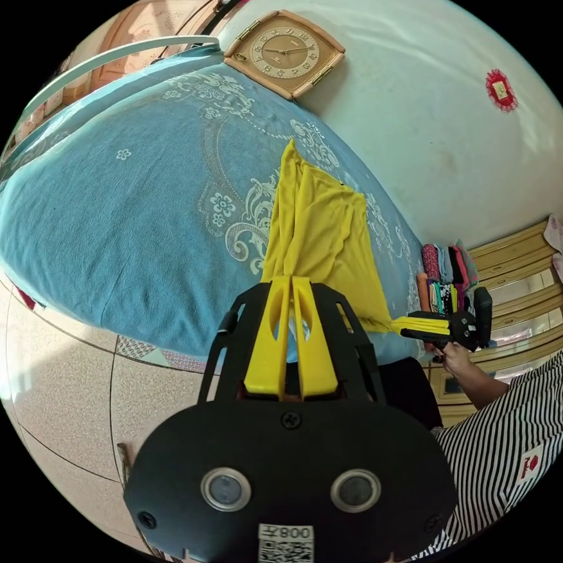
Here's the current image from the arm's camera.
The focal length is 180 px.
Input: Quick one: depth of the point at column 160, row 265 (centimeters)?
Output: Around 21.1 centimeters.
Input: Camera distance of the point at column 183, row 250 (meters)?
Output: Around 0.239 meters.
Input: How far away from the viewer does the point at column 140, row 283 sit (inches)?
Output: Around 7.5 inches.
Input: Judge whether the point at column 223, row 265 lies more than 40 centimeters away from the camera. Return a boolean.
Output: False
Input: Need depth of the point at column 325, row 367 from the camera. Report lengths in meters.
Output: Around 0.067 meters.
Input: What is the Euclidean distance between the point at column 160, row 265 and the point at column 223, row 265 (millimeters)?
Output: Around 96 millimeters.
